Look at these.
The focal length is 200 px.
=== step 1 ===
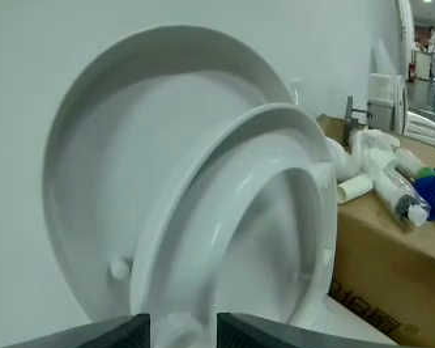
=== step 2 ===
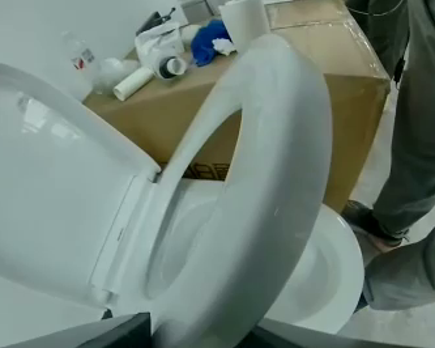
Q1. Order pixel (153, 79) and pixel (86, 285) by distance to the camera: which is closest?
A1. pixel (86, 285)

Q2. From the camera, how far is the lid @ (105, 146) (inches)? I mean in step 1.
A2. 5.8

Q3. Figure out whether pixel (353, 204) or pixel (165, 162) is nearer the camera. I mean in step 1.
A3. pixel (165, 162)

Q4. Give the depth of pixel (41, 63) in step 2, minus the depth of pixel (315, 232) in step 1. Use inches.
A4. 6.6

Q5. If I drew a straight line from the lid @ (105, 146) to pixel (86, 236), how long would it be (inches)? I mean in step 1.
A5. 3.0

